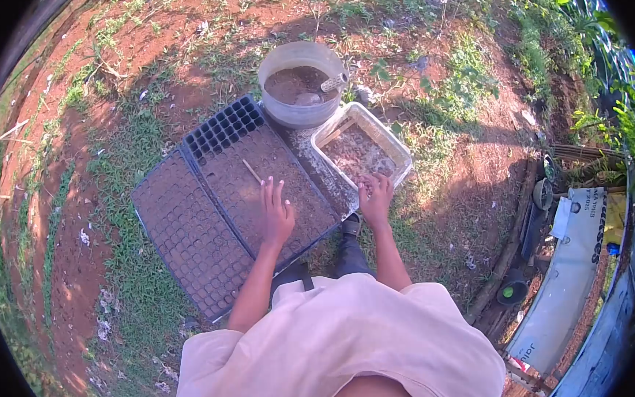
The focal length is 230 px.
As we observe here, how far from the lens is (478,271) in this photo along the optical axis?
5.102 ft

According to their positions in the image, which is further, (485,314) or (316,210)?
(485,314)

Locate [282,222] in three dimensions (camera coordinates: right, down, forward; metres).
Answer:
(-0.085, 0.059, 0.537)

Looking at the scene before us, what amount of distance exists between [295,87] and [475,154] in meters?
1.822

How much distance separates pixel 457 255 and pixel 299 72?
1.744 metres

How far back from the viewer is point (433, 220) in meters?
1.512

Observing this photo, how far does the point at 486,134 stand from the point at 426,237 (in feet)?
4.235

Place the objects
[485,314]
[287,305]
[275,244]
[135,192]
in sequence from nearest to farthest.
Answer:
[287,305], [275,244], [135,192], [485,314]

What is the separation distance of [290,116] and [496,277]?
2075 millimetres

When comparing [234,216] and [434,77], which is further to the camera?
[434,77]

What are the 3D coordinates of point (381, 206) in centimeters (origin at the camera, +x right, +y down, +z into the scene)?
(16.2, 2.1, 55.3)

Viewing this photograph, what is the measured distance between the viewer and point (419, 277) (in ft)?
4.986

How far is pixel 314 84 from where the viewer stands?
683mm

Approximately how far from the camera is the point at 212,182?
2.082 ft

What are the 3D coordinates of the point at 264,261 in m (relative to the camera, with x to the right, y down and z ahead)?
(-0.119, 0.142, 0.481)

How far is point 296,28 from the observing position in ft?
4.717

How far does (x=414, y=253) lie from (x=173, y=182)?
5.102 ft

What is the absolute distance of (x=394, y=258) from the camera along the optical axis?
47.2 cm

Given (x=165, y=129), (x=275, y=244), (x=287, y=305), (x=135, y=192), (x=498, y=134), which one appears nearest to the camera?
(x=287, y=305)

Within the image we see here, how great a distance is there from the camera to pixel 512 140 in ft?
5.881

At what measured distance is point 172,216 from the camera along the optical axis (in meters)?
0.606

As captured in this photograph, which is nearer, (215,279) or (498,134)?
(215,279)

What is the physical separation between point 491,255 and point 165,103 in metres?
3.029
